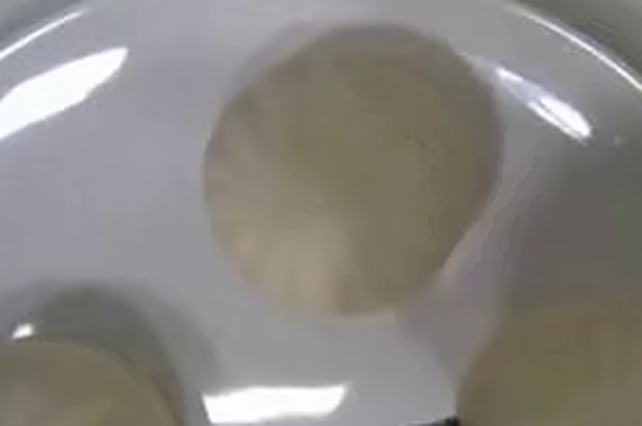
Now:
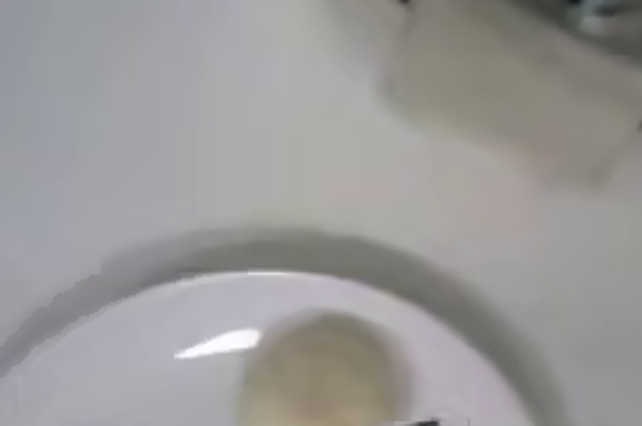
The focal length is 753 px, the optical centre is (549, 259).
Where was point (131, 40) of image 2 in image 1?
out of view
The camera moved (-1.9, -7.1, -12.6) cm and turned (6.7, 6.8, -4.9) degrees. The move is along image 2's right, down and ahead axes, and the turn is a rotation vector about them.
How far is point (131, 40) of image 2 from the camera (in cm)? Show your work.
Match in image 1: out of view, so can't triangulate
Depth ≈ 37.3 cm
